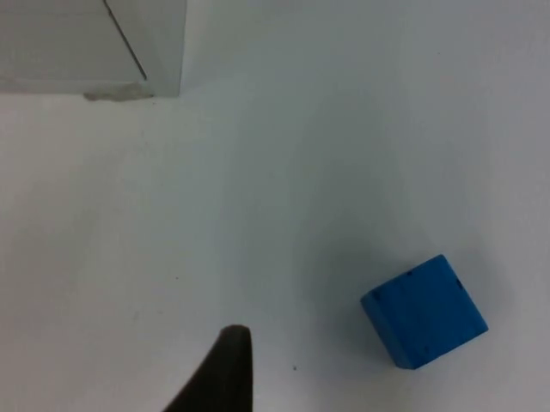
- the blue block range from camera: 30 centimetres
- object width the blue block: 6 centimetres
